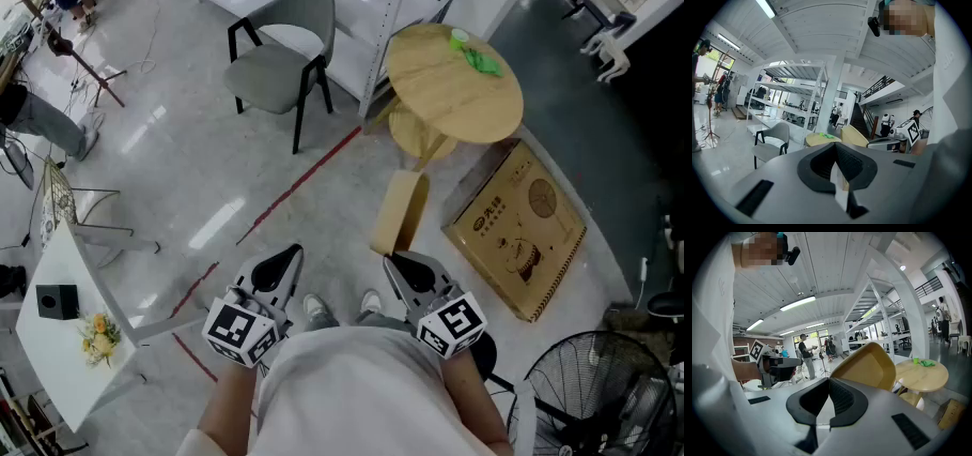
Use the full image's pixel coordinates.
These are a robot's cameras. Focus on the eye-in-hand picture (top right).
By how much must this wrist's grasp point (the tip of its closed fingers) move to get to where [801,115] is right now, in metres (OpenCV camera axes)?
(-0.472, 0.011, 0.827)

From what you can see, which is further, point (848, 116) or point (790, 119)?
point (848, 116)

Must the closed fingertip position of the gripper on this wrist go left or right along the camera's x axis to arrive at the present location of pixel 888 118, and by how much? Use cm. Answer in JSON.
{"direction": "right", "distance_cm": 248.8}

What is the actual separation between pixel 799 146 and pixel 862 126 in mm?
4096

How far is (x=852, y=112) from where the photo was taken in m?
3.378

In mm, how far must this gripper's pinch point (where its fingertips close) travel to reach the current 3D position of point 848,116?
3572

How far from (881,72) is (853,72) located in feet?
19.768

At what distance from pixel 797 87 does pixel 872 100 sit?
468.9 centimetres

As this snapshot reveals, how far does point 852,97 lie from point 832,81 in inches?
100.09

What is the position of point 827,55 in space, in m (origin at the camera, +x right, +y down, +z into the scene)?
(-0.141, -1.543, 1.521)

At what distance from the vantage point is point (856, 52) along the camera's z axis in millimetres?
1275

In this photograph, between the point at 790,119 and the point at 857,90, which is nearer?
the point at 790,119

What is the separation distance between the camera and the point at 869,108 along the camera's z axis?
5.781 m

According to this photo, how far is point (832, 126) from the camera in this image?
463.9 cm

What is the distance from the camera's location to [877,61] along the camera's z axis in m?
1.427

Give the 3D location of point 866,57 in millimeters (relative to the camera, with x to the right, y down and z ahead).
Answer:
(957, -1517, 1441)

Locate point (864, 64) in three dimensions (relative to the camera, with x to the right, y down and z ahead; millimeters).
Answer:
(896, -1308, 1541)

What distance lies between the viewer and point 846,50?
4.778 ft

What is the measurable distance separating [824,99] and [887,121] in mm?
2997

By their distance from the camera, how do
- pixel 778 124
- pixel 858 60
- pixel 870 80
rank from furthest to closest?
pixel 870 80
pixel 858 60
pixel 778 124

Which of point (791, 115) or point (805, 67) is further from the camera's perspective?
point (791, 115)

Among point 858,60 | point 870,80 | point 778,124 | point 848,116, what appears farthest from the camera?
point 870,80

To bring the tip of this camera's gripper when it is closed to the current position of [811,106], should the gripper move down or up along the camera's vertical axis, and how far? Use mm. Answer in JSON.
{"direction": "up", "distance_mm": 126}

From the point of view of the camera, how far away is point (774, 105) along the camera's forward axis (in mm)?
985

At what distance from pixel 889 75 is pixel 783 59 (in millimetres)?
3639

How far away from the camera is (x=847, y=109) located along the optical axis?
411.8 centimetres

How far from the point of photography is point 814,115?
1287 millimetres
